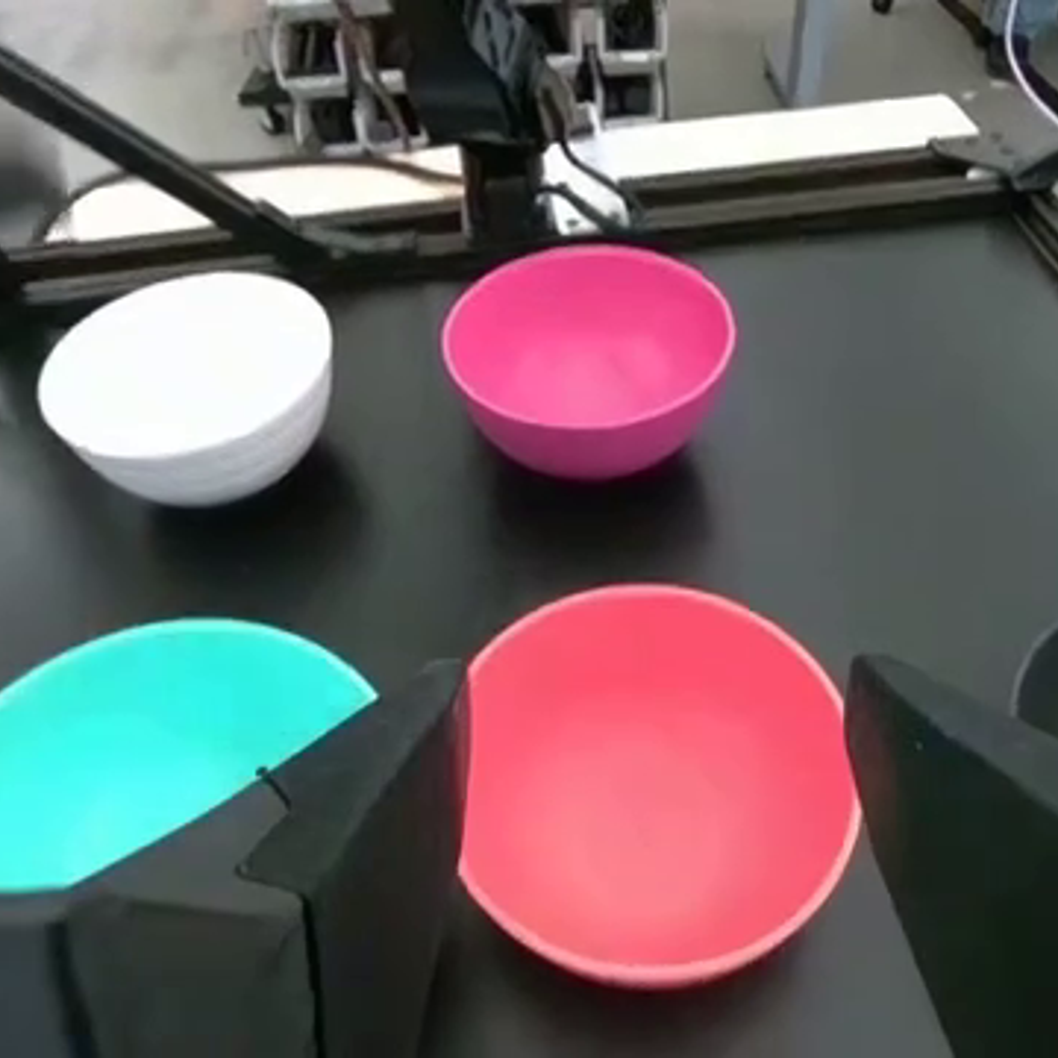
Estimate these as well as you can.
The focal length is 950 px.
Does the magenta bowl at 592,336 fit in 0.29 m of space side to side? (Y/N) Y.
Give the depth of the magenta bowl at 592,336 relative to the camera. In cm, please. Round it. About 54 cm.
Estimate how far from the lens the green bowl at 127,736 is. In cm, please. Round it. About 34 cm.
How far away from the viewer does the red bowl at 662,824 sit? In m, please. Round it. About 0.36 m.
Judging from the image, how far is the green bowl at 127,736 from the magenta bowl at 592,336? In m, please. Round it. About 0.33 m.
